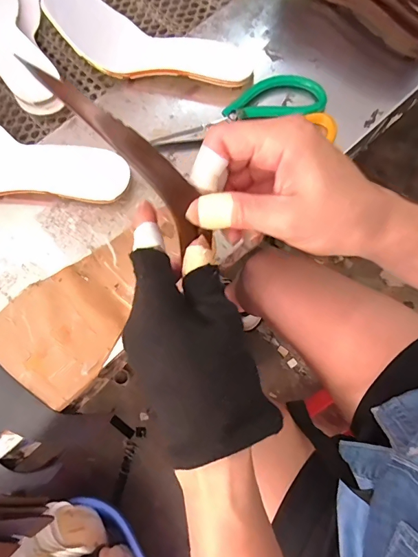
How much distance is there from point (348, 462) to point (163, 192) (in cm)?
31.4

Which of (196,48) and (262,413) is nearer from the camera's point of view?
(262,413)

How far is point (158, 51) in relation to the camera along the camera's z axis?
0.421 meters

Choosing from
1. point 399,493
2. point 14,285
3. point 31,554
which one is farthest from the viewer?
point 31,554

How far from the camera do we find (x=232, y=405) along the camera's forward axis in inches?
7.43

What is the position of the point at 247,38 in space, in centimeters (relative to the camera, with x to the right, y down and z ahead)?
(4.3, -27.0, 43.2)

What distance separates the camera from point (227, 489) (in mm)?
189

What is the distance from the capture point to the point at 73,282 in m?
0.355

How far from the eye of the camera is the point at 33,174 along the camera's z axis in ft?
1.257

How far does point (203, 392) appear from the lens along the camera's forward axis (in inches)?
7.44

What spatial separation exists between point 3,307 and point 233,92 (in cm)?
31.6

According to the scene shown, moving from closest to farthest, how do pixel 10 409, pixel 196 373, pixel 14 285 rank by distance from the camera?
1. pixel 196 373
2. pixel 10 409
3. pixel 14 285

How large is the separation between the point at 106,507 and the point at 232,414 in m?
0.760

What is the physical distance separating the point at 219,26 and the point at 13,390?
1.450ft

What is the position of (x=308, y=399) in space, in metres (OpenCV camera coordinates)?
(0.251, 0.307, 0.970)

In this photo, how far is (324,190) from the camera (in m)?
0.200

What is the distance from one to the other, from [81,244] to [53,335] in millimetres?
89

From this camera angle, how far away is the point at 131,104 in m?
0.412

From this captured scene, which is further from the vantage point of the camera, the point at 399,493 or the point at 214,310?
the point at 399,493

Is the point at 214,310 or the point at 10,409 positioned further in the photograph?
the point at 10,409

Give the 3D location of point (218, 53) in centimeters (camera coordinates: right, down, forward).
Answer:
(1.1, -24.9, 42.5)

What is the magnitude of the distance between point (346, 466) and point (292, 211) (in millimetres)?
283

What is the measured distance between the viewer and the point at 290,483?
40.8cm
